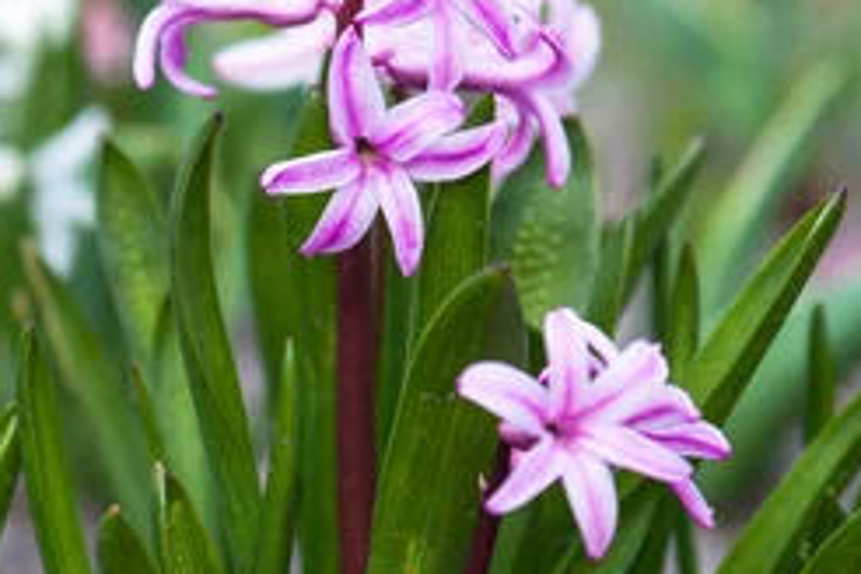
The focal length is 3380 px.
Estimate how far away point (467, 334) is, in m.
0.654
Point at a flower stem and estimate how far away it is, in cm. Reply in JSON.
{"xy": [358, 351], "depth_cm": 69.8}
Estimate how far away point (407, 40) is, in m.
0.667
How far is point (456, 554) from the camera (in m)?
0.681
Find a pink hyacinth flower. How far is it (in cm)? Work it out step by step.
Pixel: (593, 425)
Opposite edges: (463, 376), (715, 460)
Size in pixels = √((715 - 463)² + (460 - 376)²) = 266 px
Physical size ≈ 5.0 cm
Depth = focal length · physical size / size in pixels = 3380 · 5.0 / 266 = 63.5 cm
